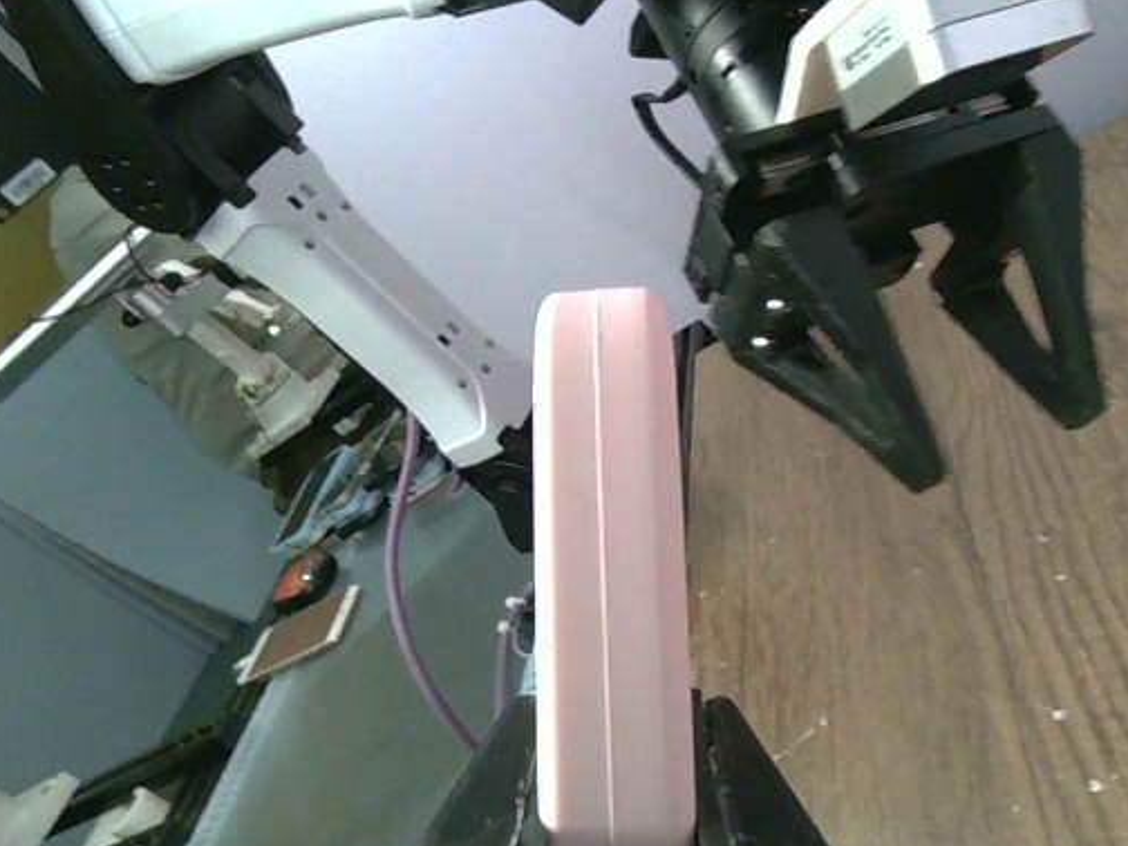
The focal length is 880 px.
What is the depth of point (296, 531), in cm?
102.8
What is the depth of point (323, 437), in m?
1.541
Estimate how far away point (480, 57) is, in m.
0.713
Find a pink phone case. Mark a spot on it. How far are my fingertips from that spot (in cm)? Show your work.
Where the fingertips would meet: at (641, 754), depth ≈ 9.5 cm
Pink phone case: at (614, 641), depth ≈ 6.9 cm
Forward = object depth - fingertip depth = 6.9 - 9.5 = -2.6 cm
Right of the fingertips ≈ -0.3 cm
Down from the fingertips ≈ -1.8 cm
Distance = √(forward² + right² + down²) = √((-2.6)² + (-0.3)² + (-1.8)²) = 3.2 cm
